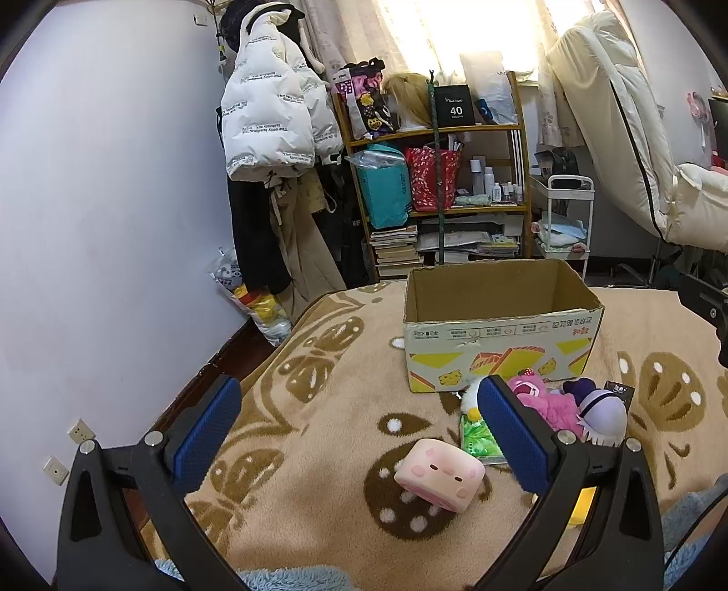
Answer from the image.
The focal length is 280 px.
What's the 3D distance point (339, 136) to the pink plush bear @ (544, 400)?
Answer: About 39.9 in, straight-line.
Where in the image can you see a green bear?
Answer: I don't see the green bear anywhere in the frame.
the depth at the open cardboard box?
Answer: Approximately 10.7 in.
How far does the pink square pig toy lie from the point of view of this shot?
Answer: I'd say 8.0 in.
